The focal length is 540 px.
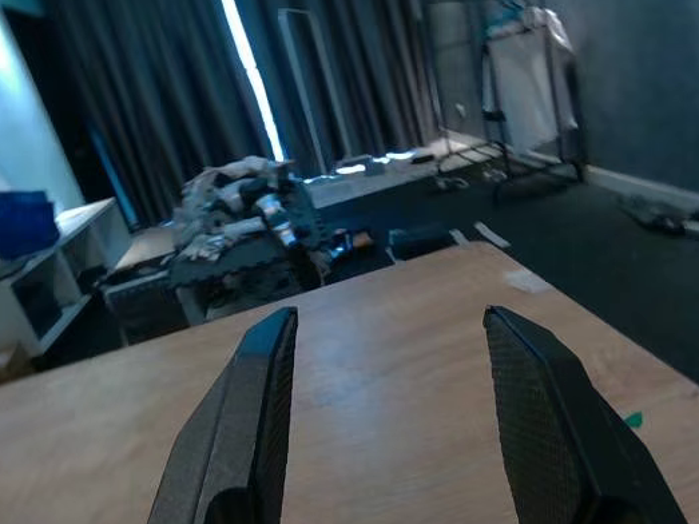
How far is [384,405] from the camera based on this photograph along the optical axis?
39.7cm

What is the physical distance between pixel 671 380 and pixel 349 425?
21.4 centimetres

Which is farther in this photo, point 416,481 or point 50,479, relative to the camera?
point 50,479

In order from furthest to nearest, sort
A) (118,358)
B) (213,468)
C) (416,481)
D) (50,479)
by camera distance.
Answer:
(118,358) > (50,479) > (416,481) > (213,468)

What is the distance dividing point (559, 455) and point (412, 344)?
0.40 metres

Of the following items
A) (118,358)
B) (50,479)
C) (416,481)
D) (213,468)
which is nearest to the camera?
(213,468)

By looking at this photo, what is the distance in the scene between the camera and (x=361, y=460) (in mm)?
349

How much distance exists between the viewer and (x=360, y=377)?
0.44 m

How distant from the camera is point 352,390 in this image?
0.42 meters

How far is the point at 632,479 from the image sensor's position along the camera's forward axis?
6.8 centimetres

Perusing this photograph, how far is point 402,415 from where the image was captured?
1.256ft

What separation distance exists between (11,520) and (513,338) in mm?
428

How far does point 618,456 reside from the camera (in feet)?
0.23

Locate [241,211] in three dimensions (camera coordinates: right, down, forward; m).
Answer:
(-0.360, -0.167, 1.781)

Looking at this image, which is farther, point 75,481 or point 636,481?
point 75,481

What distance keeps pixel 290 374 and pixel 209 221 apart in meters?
1.67

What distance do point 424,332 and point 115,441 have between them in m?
0.28

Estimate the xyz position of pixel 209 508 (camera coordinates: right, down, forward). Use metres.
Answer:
(-0.017, 0.029, 0.063)

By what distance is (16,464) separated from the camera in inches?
17.31

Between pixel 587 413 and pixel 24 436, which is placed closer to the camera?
pixel 587 413

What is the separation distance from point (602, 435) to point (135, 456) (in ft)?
1.36

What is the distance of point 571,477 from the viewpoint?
0.07 m

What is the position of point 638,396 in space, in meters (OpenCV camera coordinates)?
(0.183, 0.085, 0.345)
